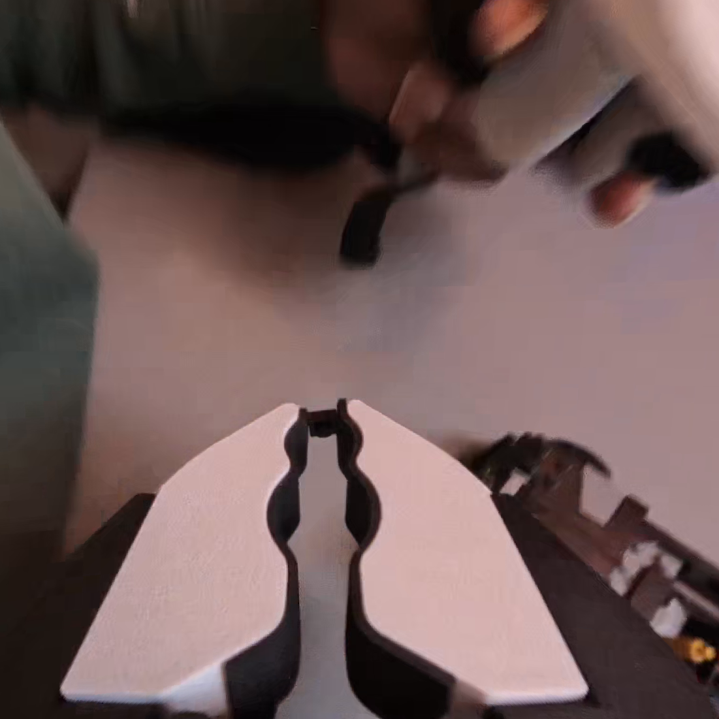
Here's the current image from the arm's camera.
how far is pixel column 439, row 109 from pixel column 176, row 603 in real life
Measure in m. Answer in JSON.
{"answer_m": 0.168}

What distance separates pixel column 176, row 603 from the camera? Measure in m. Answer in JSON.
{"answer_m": 0.068}

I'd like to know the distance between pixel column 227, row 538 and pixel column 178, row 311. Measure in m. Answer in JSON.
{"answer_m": 0.181}

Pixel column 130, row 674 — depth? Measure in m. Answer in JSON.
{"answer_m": 0.058}

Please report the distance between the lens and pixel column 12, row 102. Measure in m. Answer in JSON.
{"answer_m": 0.301}

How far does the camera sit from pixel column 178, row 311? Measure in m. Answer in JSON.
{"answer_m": 0.243}

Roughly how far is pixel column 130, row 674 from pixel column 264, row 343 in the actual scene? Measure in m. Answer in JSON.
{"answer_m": 0.181}

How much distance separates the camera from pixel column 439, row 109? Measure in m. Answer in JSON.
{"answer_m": 0.184}

